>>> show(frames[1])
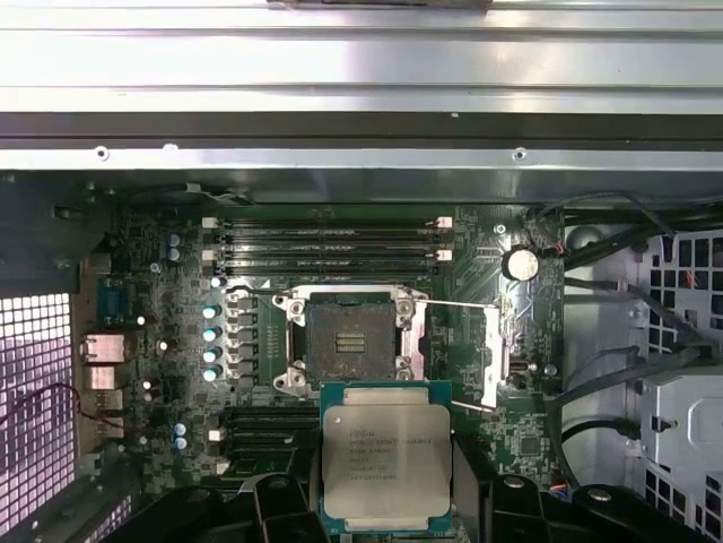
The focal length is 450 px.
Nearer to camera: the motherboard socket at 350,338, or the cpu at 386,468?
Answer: the cpu
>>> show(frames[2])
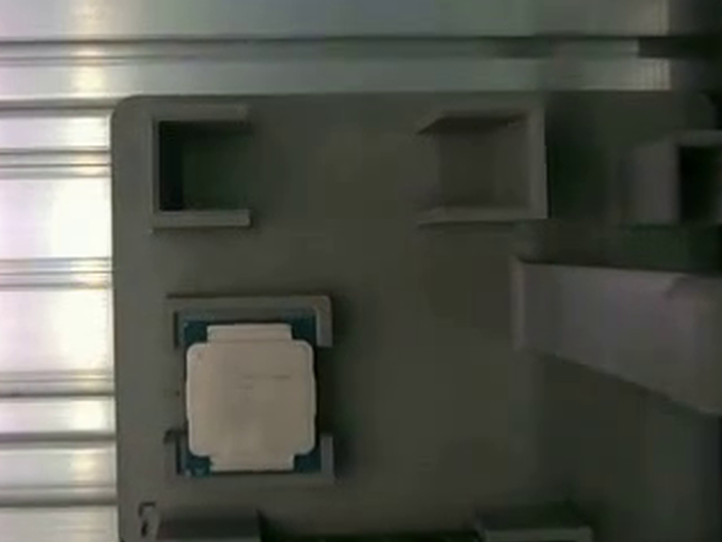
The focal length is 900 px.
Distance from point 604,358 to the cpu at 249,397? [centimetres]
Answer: roughly 11.4 centimeters
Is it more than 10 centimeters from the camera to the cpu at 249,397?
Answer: yes
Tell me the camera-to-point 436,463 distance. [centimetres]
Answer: roughly 32.8 centimeters
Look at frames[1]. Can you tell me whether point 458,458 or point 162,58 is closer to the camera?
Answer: point 458,458
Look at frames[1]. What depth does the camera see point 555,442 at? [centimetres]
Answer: roughly 29.6 centimeters
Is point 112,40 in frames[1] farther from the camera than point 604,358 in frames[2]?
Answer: yes
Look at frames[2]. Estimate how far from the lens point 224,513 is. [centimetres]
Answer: roughly 31.6 centimeters
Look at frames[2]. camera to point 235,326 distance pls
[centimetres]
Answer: roughly 30.2 centimeters
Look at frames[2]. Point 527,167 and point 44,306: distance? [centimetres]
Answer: roughly 17.1 centimeters
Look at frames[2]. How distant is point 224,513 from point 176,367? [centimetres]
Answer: roughly 5.4 centimeters
